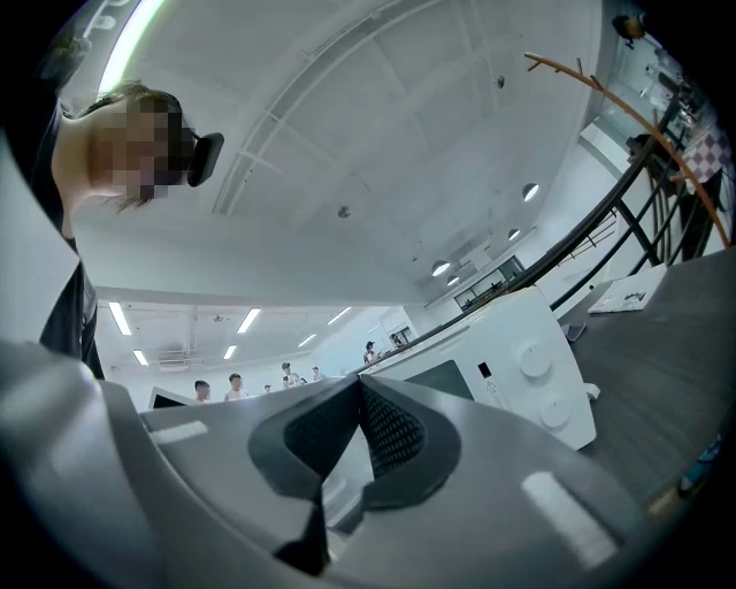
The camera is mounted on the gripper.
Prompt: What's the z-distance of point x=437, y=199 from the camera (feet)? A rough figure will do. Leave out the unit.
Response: 12

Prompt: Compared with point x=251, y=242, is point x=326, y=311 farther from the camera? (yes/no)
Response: Yes.

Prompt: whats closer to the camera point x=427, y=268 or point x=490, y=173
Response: point x=490, y=173

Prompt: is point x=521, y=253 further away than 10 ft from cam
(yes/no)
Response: Yes.

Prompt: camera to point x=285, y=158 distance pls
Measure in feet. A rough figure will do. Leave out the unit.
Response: 6

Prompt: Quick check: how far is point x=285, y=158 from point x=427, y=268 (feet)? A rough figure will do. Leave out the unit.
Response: 17

